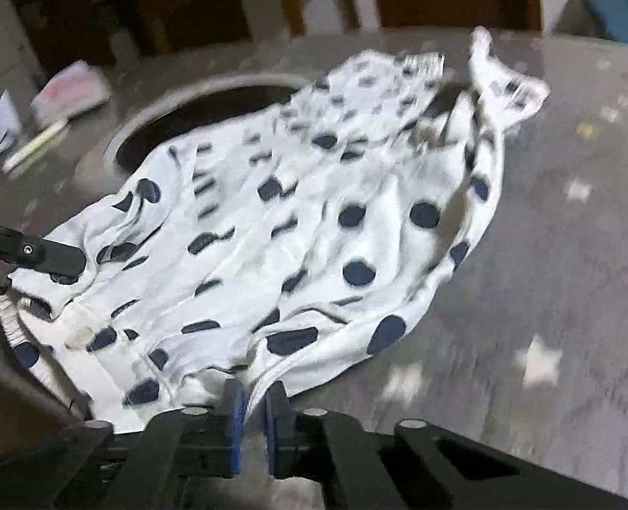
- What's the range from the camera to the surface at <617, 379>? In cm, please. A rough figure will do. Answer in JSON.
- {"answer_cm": 19}
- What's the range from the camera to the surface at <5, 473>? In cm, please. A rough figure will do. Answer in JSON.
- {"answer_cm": 5}
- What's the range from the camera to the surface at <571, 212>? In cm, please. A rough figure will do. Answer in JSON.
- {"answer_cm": 29}
